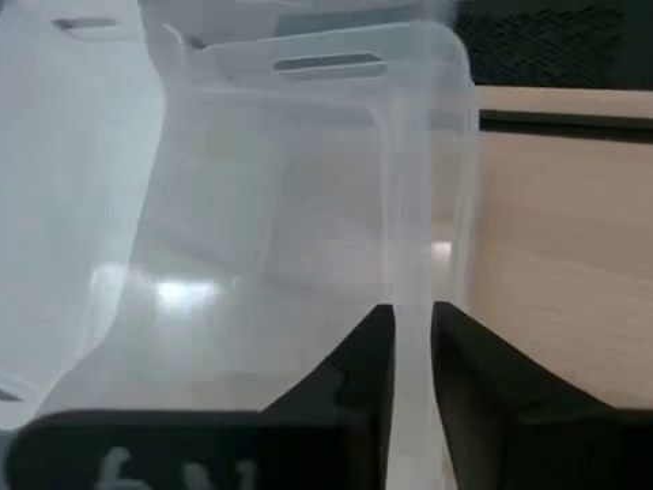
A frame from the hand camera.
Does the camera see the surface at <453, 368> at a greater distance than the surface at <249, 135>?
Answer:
No
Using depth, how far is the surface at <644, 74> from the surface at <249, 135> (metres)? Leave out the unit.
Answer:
0.509
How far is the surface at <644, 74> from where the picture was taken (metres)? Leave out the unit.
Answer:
0.506
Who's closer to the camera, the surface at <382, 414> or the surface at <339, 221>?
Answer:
surface at <382, 414>
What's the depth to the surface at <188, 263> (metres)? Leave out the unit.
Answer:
0.288
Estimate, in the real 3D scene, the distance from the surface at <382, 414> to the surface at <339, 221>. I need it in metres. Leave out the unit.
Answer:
0.203
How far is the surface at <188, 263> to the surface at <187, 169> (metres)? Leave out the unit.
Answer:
0.065
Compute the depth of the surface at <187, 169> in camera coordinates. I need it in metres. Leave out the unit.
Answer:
0.306
